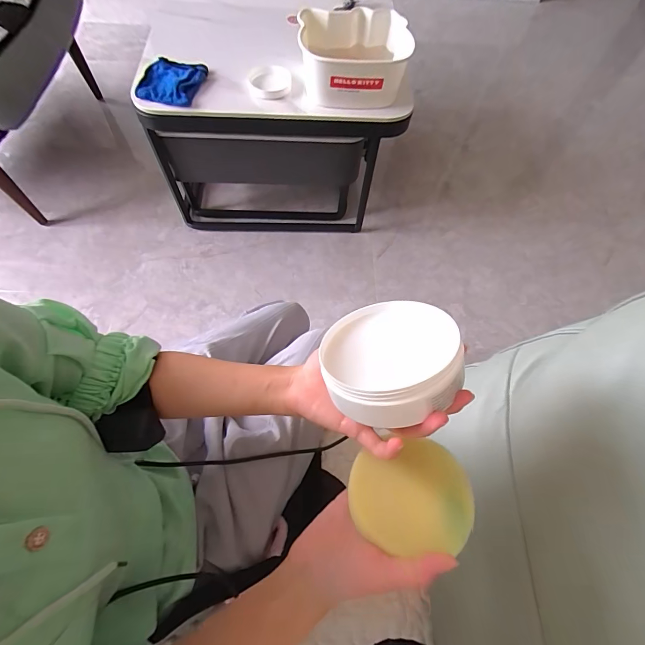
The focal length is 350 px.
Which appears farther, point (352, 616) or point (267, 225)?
point (267, 225)

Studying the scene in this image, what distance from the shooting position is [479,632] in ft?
1.288

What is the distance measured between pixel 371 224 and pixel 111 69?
1478 mm

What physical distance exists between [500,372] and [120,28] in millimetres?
2194

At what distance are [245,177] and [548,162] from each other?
1402mm

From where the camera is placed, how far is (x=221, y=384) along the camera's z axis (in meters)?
0.318

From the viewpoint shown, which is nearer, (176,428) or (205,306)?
(176,428)

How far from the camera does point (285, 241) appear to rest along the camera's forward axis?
119.0 cm

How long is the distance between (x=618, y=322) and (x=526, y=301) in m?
0.902

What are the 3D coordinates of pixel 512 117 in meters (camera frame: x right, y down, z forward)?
(0.876, -0.945, 1.610)

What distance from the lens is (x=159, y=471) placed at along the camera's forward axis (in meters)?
0.393

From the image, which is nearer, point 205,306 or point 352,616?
point 352,616

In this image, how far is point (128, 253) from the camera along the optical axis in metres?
1.137

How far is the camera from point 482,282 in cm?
117.1

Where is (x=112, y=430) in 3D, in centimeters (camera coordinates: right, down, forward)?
(-17.9, 9.2, 29.8)

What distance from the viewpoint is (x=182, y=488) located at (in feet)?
1.310

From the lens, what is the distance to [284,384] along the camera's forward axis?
0.310 metres

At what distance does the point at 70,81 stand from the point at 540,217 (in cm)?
189.3

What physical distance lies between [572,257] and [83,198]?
1725 mm

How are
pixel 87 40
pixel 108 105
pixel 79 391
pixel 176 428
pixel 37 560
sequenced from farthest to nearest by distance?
1. pixel 87 40
2. pixel 108 105
3. pixel 176 428
4. pixel 79 391
5. pixel 37 560

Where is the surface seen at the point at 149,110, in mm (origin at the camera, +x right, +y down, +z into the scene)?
(-414, -507, 838)

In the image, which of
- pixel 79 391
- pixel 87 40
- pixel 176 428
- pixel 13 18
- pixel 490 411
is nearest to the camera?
pixel 79 391

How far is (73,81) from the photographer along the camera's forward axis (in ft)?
4.600
